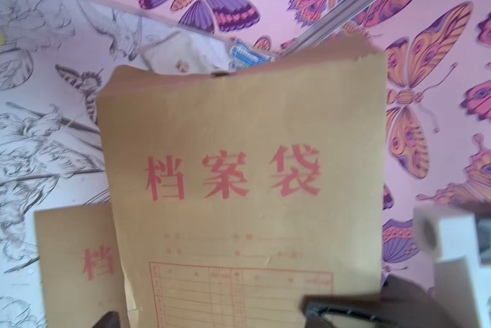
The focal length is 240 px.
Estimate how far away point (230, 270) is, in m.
0.18
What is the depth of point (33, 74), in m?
0.33
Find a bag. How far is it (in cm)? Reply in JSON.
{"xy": [238, 209], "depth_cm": 16.9}
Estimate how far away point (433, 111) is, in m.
0.54
